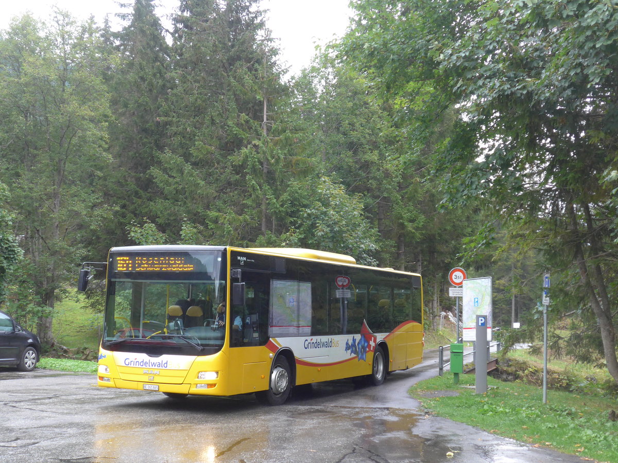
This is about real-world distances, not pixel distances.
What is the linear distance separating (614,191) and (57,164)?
85.6 feet

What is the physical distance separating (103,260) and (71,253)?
499cm

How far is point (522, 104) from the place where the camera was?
35.2ft

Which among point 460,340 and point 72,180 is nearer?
point 460,340

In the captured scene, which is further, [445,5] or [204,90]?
[204,90]

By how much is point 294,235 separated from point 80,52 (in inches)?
507

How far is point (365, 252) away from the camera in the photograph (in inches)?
1086

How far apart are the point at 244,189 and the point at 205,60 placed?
7632 mm

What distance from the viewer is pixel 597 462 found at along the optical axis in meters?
7.20

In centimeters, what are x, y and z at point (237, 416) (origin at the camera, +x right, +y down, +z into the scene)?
(-119, 307, 1010)

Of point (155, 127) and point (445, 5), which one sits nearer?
point (445, 5)

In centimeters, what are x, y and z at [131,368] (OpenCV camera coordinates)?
(-306, 235, 1052)

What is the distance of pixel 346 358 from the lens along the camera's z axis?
1438 cm

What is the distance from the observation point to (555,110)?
35.1 ft

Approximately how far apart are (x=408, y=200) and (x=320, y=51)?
19.0 metres

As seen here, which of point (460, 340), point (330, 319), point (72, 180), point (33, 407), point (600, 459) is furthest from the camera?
point (72, 180)

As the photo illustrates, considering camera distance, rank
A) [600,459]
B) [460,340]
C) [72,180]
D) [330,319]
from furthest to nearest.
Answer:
1. [72,180]
2. [460,340]
3. [330,319]
4. [600,459]

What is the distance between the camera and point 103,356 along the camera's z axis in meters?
10.9

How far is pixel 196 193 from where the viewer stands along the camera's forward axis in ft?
94.7

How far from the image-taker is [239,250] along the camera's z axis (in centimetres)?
1077

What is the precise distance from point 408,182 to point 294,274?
25.6 metres

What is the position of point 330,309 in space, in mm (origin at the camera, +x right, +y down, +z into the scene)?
(494, 1772, 13797)

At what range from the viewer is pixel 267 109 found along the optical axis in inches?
1167
